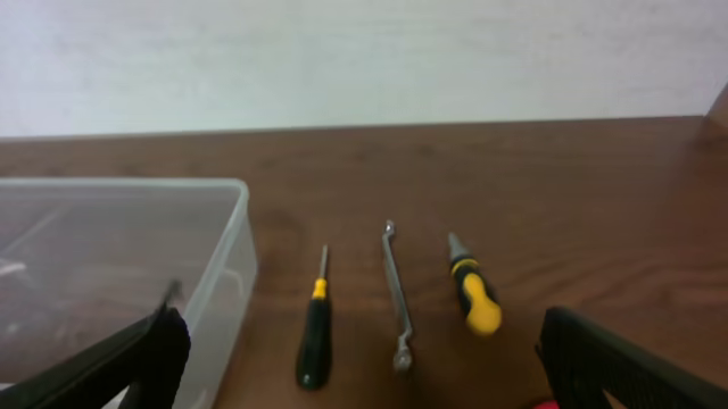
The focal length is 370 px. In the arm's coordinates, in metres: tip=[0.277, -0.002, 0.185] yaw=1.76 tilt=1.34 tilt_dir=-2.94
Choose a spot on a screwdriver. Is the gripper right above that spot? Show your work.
Screwdriver: at (476, 294)
Where the gripper would land: below the image
Error right in the image ≈ 0.086 m
Error up in the image ≈ 0.143 m
Image right, in the arm's axes = (cos(yaw), sin(yaw)) = (cos(1.76), sin(1.76)) = (-0.188, 0.982)
Image up, in the arm's axes = (-sin(yaw), cos(yaw)) = (-0.982, -0.188)
Move = error right · image right + error up · image up = 0.086 · (-0.188, 0.982) + 0.143 · (-0.982, -0.188) = (-0.157, 0.058) m
New position = tip + move = (0.277, -0.002) + (-0.157, 0.058) = (0.120, 0.056) m
Distance to move = √((-0.157)² + 0.058²) = 0.167 m
Lined up (within 0.02 m)? 0.167 ≥ 0.02, so no
